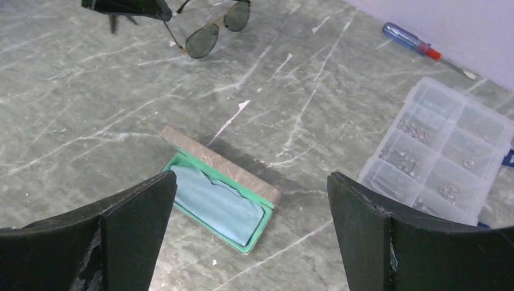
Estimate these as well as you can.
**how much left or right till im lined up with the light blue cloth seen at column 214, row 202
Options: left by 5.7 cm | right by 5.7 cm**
left by 5.7 cm

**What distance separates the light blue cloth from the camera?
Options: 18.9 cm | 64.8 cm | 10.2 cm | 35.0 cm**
35.0 cm

